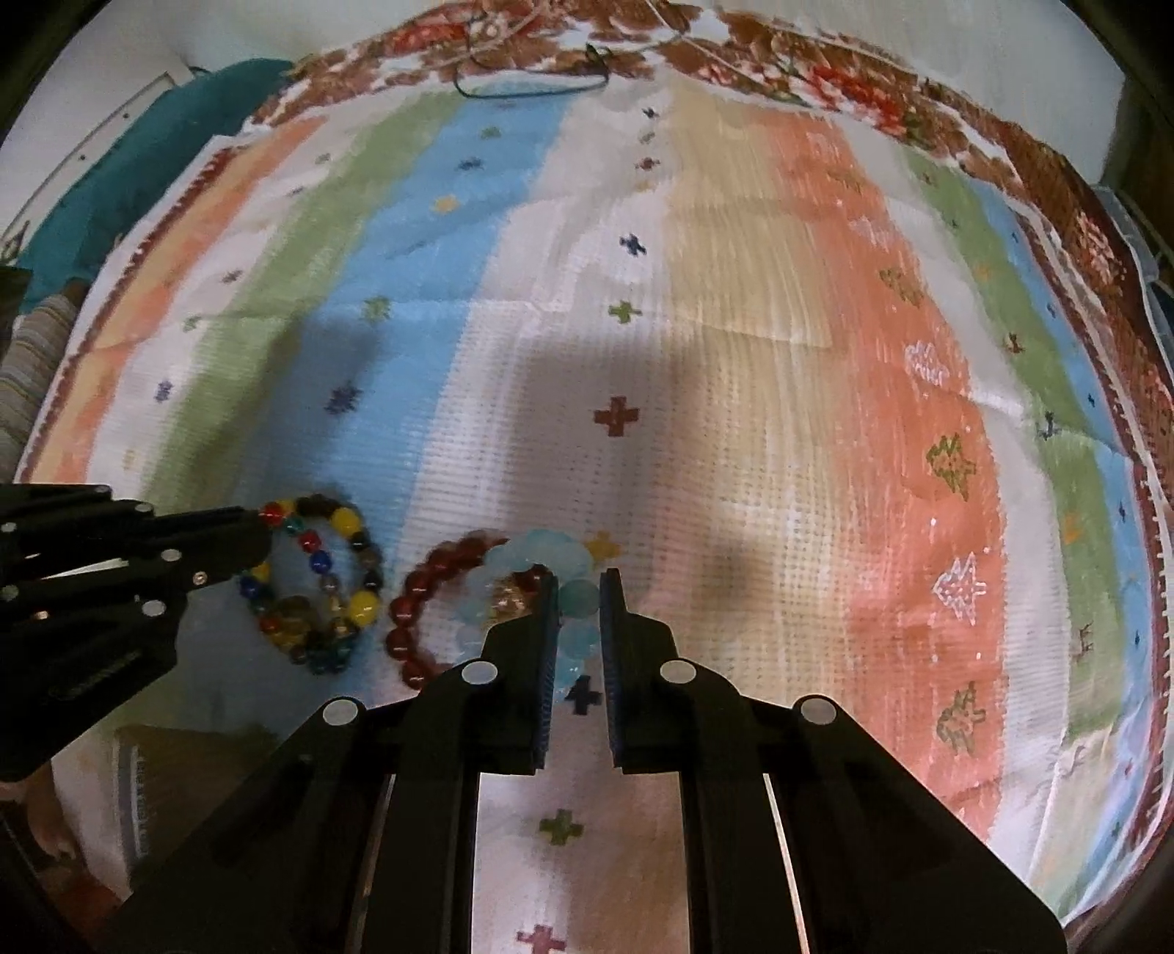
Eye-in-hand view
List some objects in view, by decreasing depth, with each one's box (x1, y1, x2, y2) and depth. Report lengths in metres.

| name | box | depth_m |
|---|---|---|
| red bead bracelet | [384, 534, 548, 691] | 0.174 |
| multicolored bead bracelet | [238, 494, 384, 674] | 0.161 |

